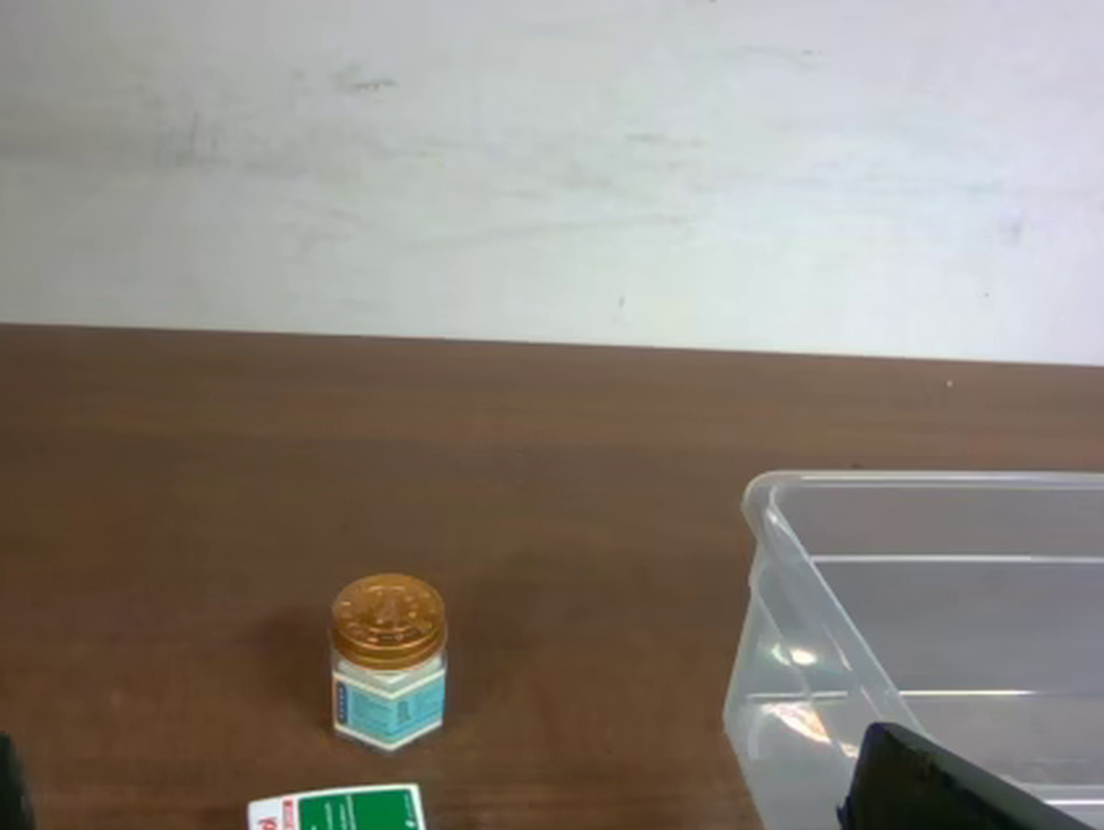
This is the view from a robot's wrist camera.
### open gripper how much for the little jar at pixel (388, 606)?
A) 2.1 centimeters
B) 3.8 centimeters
B

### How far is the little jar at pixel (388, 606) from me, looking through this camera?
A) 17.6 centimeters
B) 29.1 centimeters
B

